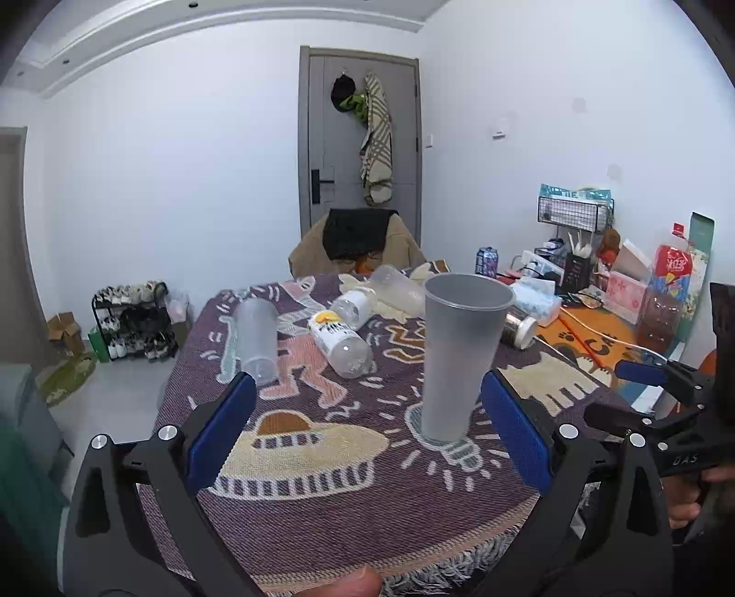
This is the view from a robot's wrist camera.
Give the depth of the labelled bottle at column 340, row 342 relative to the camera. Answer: approx. 40.6 cm
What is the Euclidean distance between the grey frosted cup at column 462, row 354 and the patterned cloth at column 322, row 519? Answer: approx. 20.7 cm
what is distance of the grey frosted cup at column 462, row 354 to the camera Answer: approx. 23.4 cm
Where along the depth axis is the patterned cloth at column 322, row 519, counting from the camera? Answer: approx. 20.2 cm
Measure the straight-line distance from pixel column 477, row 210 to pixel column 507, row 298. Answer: approx. 138.2 cm
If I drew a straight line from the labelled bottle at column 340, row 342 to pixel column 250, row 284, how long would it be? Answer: approx. 165.7 cm
